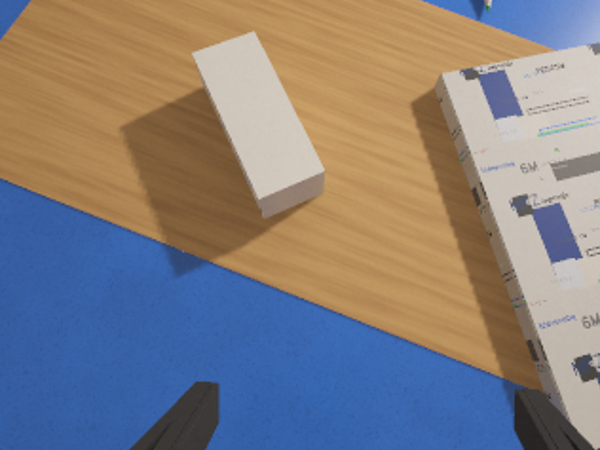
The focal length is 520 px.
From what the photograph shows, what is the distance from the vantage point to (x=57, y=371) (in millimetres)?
268

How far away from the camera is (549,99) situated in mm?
285

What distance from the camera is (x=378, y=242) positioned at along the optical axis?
0.280 meters

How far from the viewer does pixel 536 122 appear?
0.922 feet

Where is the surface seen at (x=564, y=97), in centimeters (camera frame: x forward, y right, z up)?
(28.5, 15.6, 7.4)

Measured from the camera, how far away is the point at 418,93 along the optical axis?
30.4 cm

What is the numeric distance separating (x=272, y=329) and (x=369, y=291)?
53 millimetres

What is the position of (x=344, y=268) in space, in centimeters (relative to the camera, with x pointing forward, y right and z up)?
(27.7, 2.5, -2.3)

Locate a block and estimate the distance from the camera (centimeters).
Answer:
(261, 124), 26.2 centimeters

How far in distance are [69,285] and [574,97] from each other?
0.294 meters

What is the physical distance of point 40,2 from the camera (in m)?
0.323

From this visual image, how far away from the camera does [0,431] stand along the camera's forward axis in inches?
10.29

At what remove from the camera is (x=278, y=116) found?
26.3 cm
